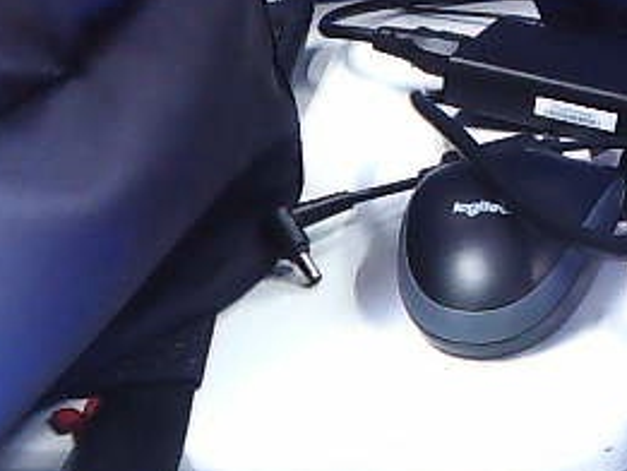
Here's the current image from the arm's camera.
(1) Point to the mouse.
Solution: column 498, row 253
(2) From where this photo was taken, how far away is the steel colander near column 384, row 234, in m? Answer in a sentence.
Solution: I'd need a view that shows the steel colander, and this one doesn't.
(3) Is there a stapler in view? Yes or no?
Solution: no
